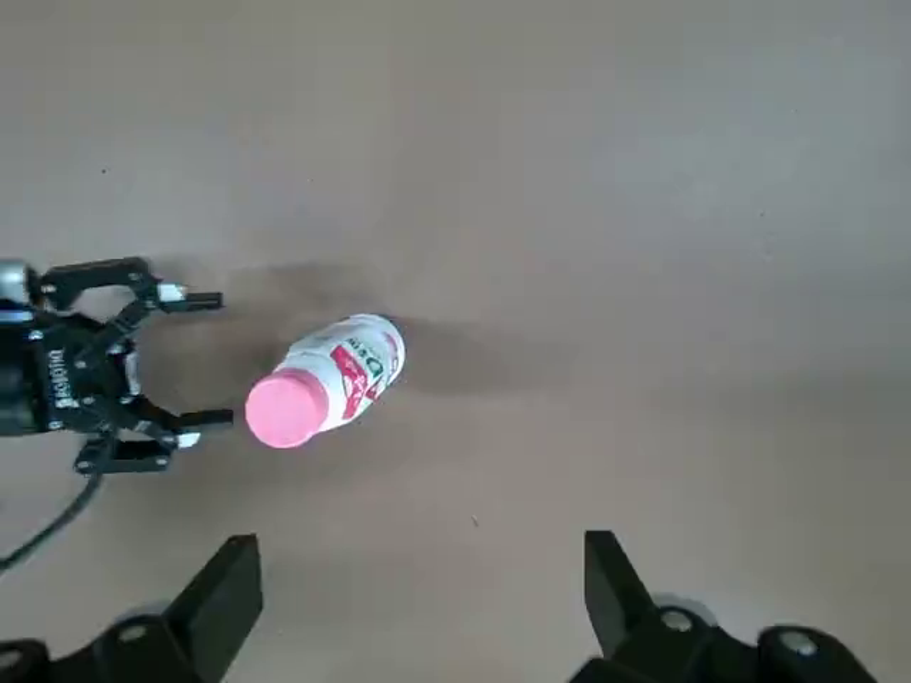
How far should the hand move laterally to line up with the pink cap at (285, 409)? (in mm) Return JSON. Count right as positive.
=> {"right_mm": -81}
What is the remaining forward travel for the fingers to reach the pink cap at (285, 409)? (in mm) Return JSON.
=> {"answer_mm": 131}
